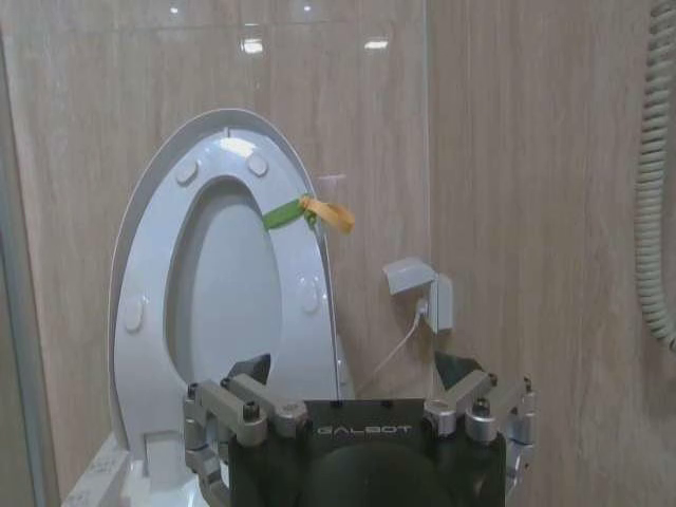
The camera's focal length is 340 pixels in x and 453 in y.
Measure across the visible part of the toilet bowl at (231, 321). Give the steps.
True size: about 38.9 cm
Edge pixels: (110, 298), (339, 343)
Size in pixels = sqrt((339 - 110)^2 + (343 - 298)^2) = 233 px
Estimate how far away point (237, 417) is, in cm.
13.3
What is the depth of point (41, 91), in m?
0.857
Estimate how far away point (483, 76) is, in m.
0.638
